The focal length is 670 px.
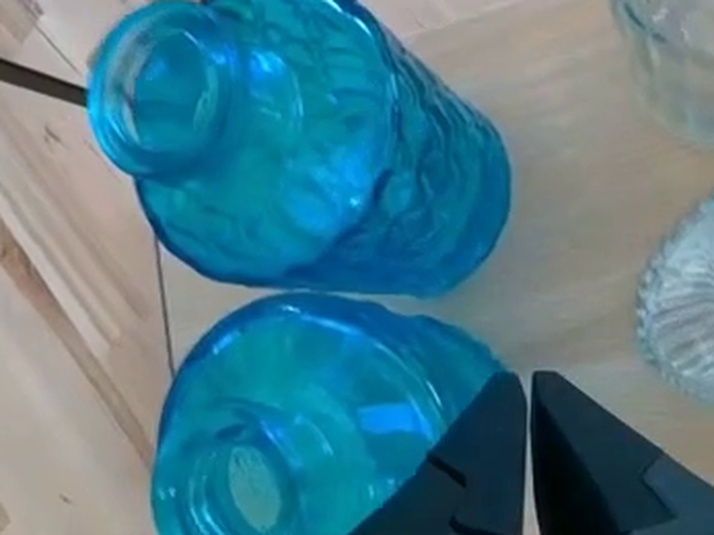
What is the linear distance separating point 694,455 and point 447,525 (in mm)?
139

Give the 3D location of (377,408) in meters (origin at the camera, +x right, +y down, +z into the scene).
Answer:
(0.004, 0.025, 0.120)

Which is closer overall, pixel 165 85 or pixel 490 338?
pixel 165 85

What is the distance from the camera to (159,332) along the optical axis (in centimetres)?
31.5

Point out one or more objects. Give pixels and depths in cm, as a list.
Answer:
- teal vase [408,433]: 11.9 cm

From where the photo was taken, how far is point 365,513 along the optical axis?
0.12 metres

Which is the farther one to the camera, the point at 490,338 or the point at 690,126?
the point at 490,338

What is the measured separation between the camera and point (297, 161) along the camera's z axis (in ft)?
0.40

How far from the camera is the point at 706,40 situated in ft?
0.35

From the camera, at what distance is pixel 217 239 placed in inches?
5.22

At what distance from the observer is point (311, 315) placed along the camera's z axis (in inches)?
5.29

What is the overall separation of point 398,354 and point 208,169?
0.05 metres

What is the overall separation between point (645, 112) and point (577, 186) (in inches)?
1.09

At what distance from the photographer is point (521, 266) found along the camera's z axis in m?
0.19

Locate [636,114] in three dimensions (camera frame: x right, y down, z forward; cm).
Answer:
(7.9, -4.3, 18.0)

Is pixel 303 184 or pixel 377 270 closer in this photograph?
pixel 303 184

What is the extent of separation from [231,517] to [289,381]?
26 millimetres

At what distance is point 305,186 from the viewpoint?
0.404ft
